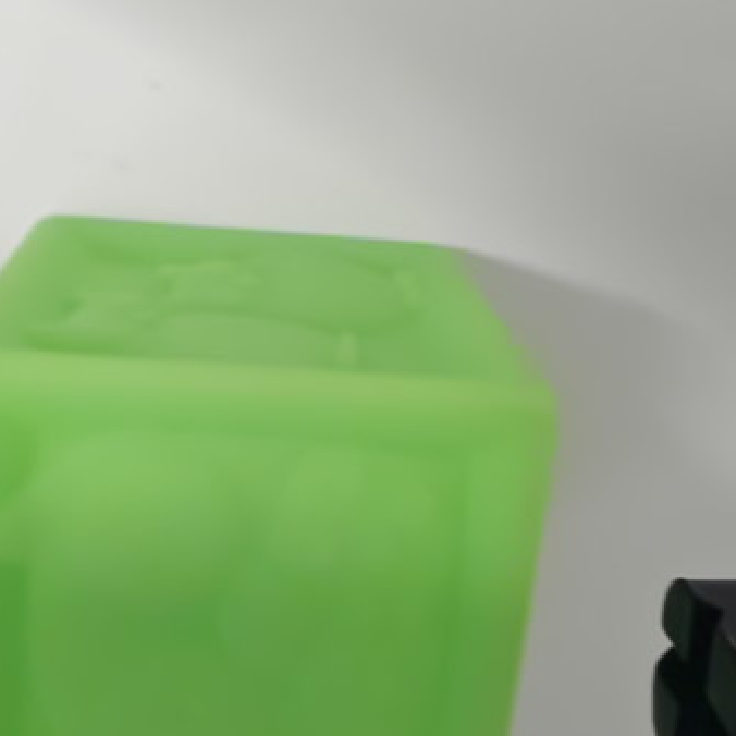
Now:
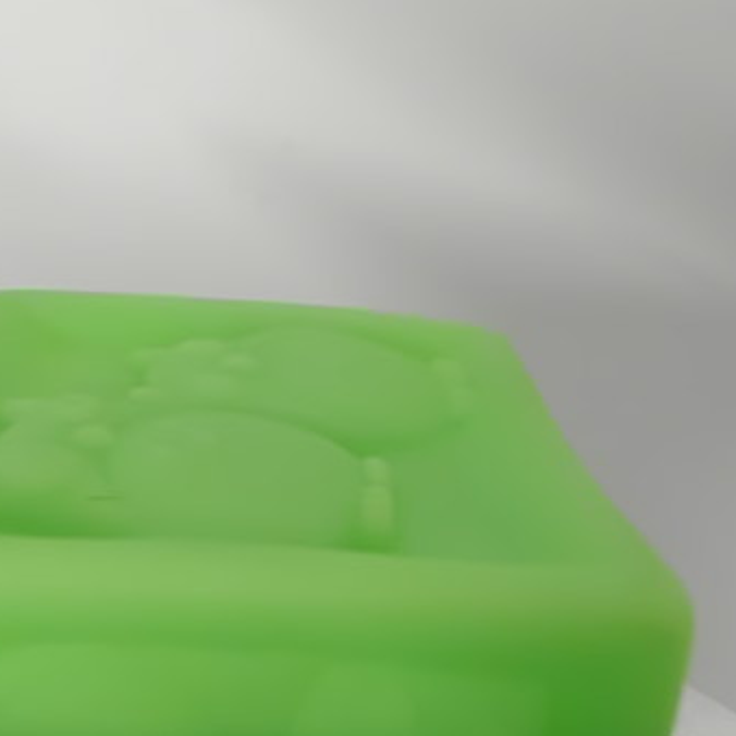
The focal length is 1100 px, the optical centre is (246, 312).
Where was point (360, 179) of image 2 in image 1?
[262, 131]
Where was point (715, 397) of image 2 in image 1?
out of view
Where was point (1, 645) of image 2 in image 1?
moved
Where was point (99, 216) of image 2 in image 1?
out of view
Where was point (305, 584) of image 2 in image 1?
moved
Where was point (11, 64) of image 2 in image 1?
out of view
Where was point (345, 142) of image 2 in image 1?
[235, 74]
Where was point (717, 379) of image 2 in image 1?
out of view
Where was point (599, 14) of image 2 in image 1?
out of view
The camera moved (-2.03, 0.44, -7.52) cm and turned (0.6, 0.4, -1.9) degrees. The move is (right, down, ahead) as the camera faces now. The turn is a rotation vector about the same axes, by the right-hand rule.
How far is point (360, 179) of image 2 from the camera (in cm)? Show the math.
In image 1: (262, 131)
Lens distortion: small
With the camera's turn undone = (262, 131) rotated by (-0.6, -0.4, 1.9) degrees = (260, 143)
Parallax in x = 260 − 360 = -100 px
Pixels from centre = 260 − 246 = 14 px
Depth = (focal length × move right − pixels from centre × move ahead) / parallax = (1100 × (-2.03) − 14 × (-7.52)) / (-100) = (-2233 − (-105.28)) / (-100) = -2127.72 / (-100) = 21.3 cm
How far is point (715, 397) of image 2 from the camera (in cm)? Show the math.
In image 1: out of view, so can't triangulate
Estimated depth ≈ 22.8 cm
